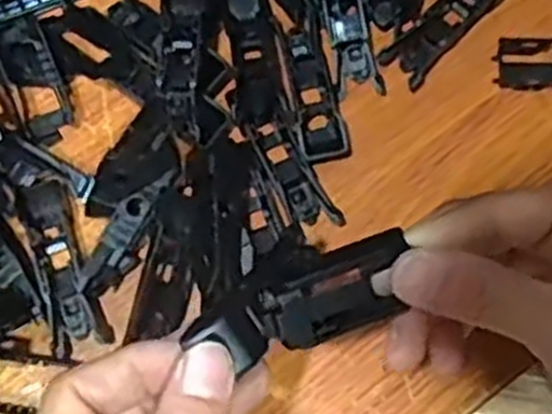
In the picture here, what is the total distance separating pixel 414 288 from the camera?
0.246 meters

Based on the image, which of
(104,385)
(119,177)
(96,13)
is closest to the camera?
(104,385)

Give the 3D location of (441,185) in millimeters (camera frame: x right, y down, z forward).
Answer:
(66, -8, 343)

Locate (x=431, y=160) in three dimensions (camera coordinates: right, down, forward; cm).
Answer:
(6.3, -1.9, 34.8)

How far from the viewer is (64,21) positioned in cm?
36.6

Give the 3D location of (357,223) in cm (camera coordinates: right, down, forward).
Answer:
(3.2, 0.7, 34.2)

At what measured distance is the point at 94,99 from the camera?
1.176 feet

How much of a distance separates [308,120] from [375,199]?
0.043m

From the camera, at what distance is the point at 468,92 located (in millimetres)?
355

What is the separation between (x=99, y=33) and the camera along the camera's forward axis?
0.363m

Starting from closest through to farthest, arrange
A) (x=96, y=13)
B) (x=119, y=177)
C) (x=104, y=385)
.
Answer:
(x=104, y=385), (x=119, y=177), (x=96, y=13)

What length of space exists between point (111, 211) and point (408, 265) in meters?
0.134

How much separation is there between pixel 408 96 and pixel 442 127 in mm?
19

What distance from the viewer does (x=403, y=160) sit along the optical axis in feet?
1.146

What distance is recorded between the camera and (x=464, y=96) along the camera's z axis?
35.5 cm

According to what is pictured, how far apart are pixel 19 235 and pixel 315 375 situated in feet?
0.410

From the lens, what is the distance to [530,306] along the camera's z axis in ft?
0.788

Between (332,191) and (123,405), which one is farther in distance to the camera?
(332,191)

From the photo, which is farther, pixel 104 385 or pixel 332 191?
pixel 332 191

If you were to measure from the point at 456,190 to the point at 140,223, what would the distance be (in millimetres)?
125

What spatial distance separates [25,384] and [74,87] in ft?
0.403

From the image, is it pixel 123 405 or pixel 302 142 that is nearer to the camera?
pixel 123 405

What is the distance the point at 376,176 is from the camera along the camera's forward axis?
34.9 centimetres
